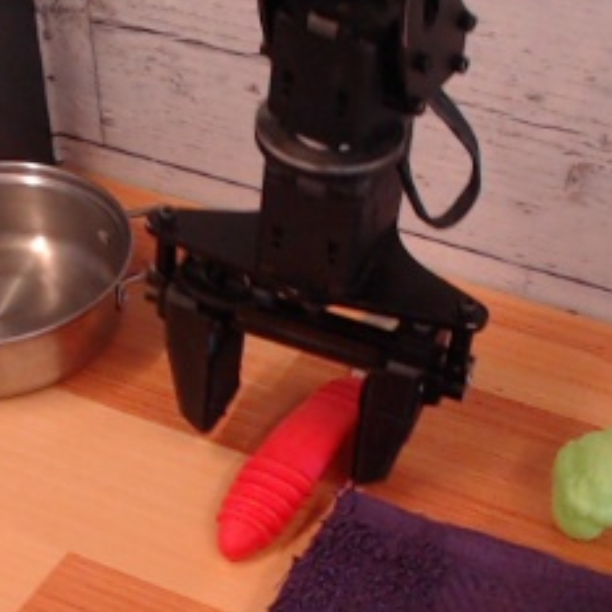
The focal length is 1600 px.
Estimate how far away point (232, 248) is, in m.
0.455
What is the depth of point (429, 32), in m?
0.395
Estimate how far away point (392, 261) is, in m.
0.457
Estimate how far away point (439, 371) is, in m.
0.456
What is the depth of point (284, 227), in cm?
43.4
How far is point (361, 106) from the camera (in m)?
0.400
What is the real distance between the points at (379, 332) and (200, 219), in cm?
6.1
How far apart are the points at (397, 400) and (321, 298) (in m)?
0.037
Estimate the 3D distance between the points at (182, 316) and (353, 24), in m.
0.108
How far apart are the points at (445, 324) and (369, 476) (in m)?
0.061
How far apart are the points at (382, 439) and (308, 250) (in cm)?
6.4
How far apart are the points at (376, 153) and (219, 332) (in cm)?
8.7
